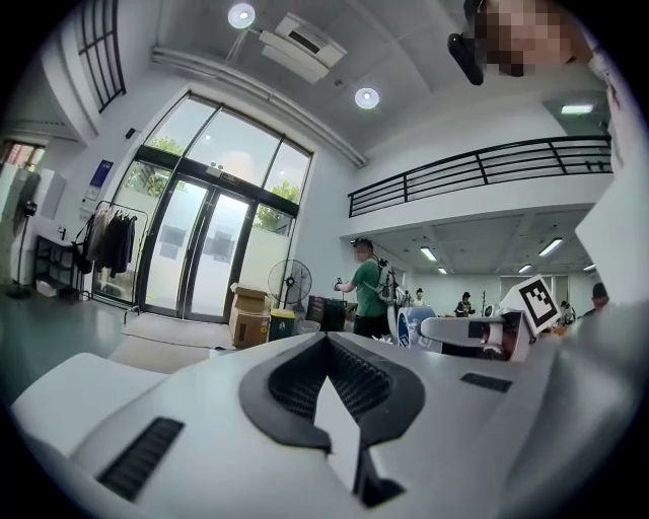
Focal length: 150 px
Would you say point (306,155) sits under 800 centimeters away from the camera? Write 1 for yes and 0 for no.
1

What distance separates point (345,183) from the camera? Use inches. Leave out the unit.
157.7

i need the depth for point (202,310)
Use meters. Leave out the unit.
2.122

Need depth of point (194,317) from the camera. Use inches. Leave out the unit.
78.9

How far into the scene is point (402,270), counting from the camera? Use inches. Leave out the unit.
231.4

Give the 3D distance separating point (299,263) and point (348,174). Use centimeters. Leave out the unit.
306.6

